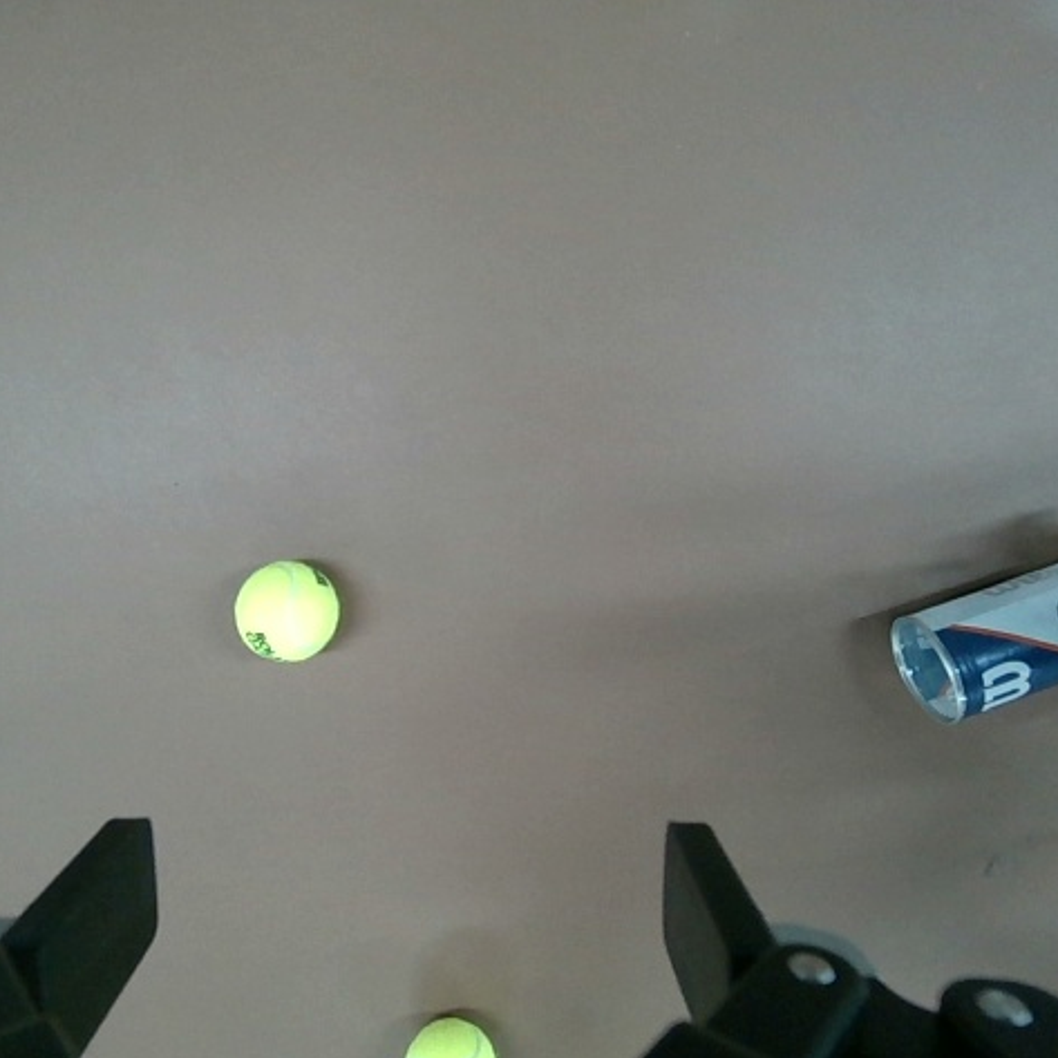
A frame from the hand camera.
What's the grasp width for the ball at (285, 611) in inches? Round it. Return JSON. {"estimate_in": 3}
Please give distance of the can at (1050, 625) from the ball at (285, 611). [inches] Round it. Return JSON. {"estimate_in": 19}
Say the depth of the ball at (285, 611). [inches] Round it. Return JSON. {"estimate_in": 23}
